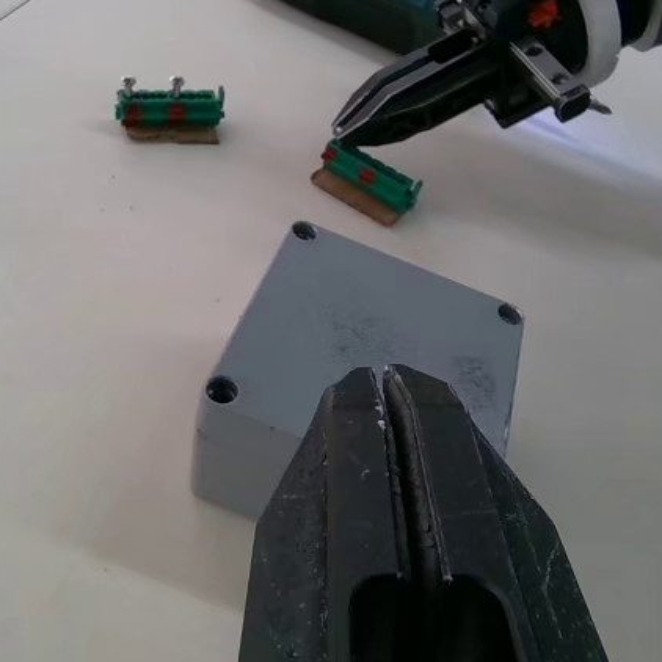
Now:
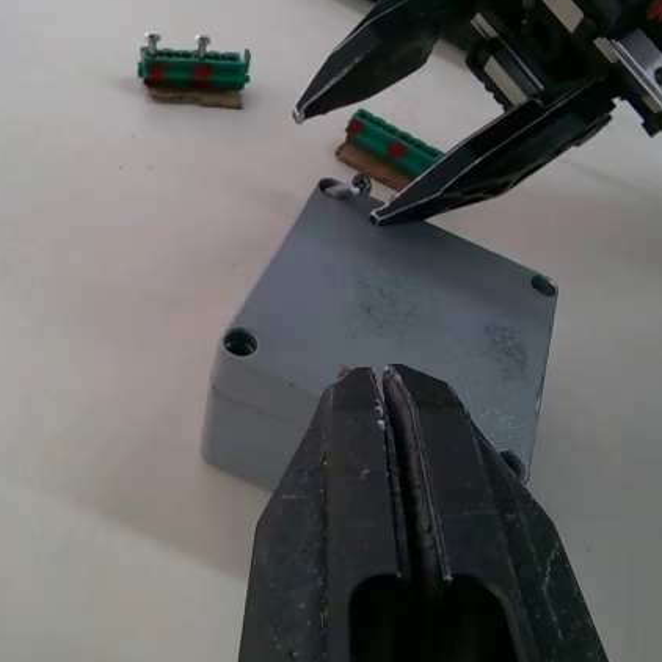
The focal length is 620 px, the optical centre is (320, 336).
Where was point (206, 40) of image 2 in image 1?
[180, 80]
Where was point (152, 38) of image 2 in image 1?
[128, 81]
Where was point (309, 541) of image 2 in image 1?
on the gripper
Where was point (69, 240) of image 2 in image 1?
[55, 286]
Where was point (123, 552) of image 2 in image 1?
[119, 590]
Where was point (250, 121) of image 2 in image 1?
[226, 156]
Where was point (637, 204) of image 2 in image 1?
[607, 216]
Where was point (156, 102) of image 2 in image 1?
[134, 142]
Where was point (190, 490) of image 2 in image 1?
[181, 525]
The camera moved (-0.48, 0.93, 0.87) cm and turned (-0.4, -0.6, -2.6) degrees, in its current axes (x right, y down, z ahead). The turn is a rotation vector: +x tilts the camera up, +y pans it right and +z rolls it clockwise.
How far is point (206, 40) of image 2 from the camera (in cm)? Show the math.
Same point in image 1: (180, 80)
Lens distortion: small
Without the rotation = (180, 80) rotated by (0.4, 0.6, 2.6) degrees = (198, 70)
Parallax in y = 70 - 40 = 30 px
Pixels from centre = 70 - 336 = -266 px
Depth = (focal length × move down - pixels from centre × move ahead) / parallax = (620 × 0.93 - (-266) × 0.87) / 30 = (576.6 - (-231.42)) / 30 = 808.02 / 30 = 26.9 cm
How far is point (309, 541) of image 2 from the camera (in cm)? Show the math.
Same point in image 1: it moves with the camera, so can't triangulate
Depth by eye ≈ 6.3 cm
